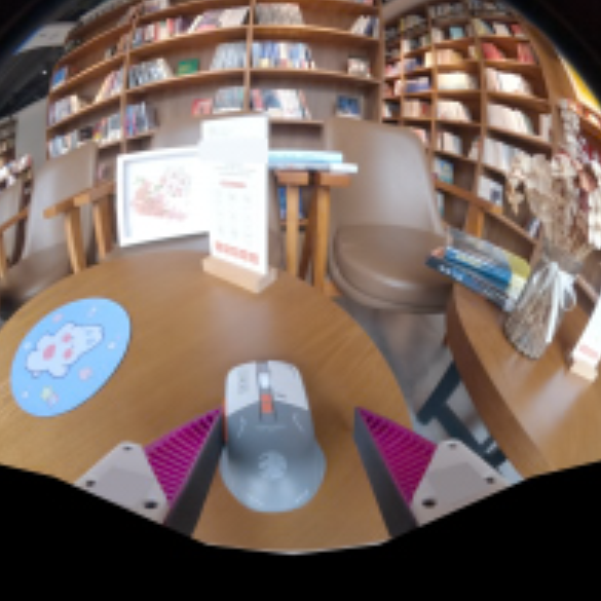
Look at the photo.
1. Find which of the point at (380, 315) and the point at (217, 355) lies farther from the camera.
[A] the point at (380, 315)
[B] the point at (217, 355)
[A]
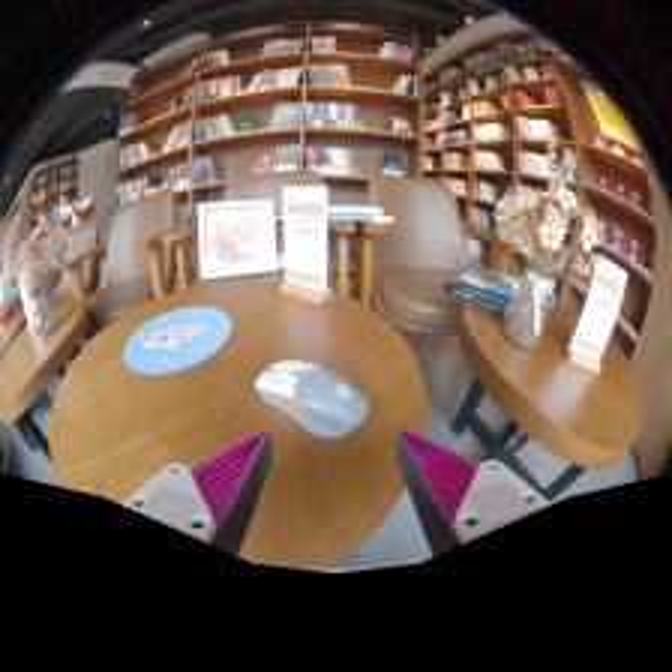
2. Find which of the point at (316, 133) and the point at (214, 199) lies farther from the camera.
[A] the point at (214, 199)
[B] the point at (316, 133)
[A]
